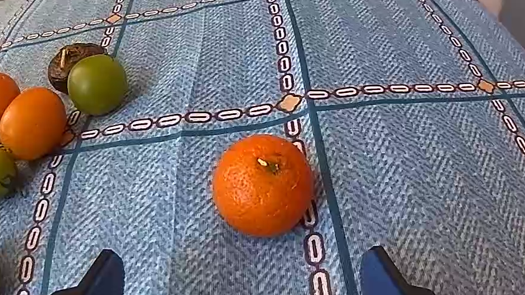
Operator: In relation to the blue checked cloth seen at 425,179, is the lone orange mandarin right or left in the image?
Robot: left
Operator: Hey, quick question: would the lone orange mandarin be narrow enough for the gripper if the fingers open to 2 centimeters? Reply YES or NO.
Robot: NO
